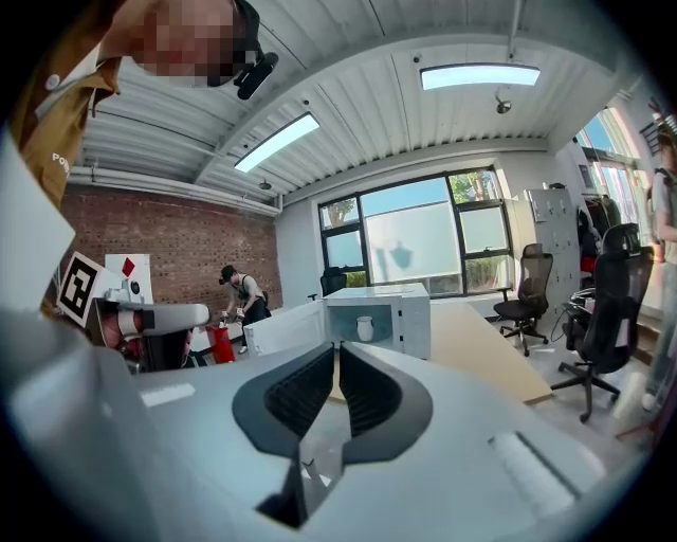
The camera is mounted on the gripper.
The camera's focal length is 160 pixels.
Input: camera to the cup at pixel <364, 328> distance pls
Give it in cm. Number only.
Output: 65.1
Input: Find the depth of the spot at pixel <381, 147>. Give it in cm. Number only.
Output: 208.2
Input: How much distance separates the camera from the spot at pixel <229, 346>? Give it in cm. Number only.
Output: 183.3
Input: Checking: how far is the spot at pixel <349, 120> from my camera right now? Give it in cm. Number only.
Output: 152.1
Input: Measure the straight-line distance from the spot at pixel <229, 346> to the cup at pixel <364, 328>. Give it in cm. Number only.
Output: 219.2
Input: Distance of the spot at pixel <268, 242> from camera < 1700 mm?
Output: No.
